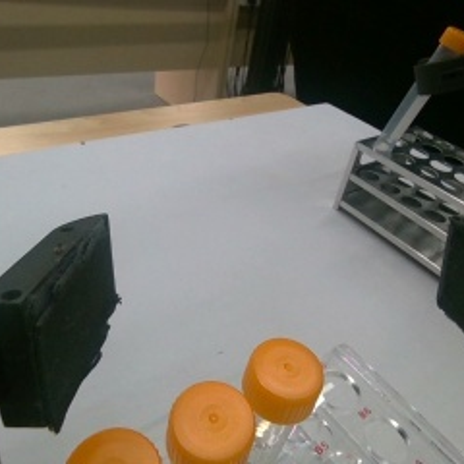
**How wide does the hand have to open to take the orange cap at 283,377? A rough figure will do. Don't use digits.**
two centimetres

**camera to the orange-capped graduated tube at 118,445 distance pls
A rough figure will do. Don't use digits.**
nine centimetres

